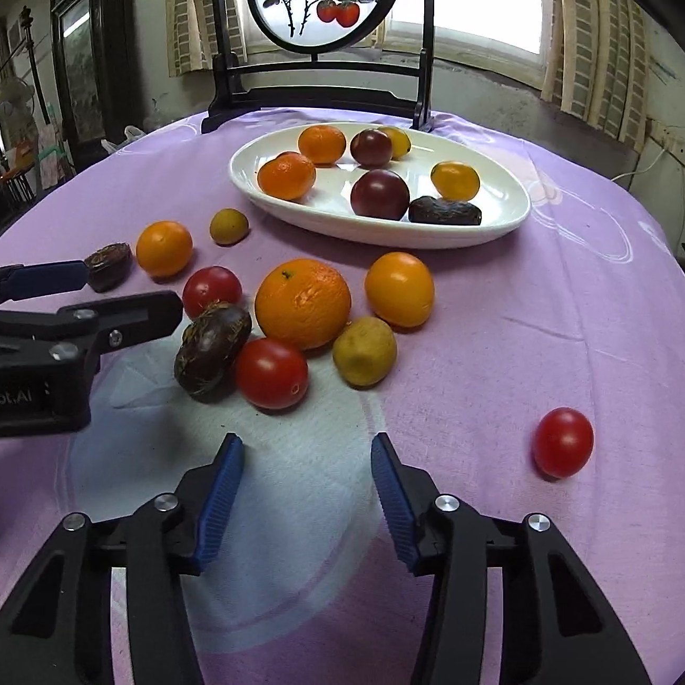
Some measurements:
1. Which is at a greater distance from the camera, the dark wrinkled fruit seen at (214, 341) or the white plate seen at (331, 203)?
the white plate
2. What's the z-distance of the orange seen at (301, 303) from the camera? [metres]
~0.134 metres
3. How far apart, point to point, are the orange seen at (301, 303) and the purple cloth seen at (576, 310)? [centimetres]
~19.1 centimetres
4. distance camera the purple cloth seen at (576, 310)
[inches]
~6.5 inches
